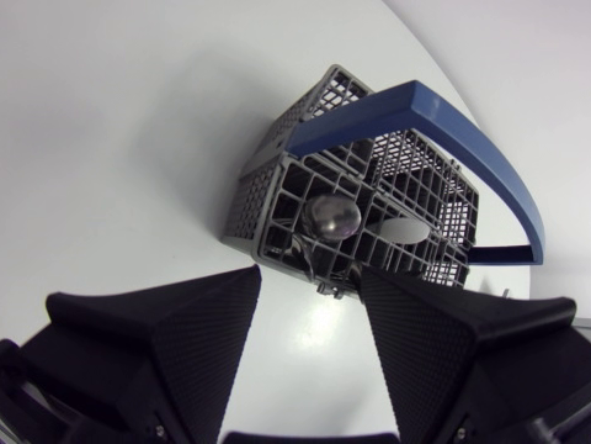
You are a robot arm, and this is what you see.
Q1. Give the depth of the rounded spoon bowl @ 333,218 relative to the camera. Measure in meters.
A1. 0.16 m

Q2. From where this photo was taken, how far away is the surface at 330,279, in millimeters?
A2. 172 mm

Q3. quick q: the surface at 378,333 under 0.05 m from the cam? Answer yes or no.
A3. no

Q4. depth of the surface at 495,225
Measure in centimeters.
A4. 51 cm

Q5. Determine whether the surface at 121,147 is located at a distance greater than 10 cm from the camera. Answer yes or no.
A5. yes

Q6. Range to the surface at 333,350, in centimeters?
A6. 31 cm

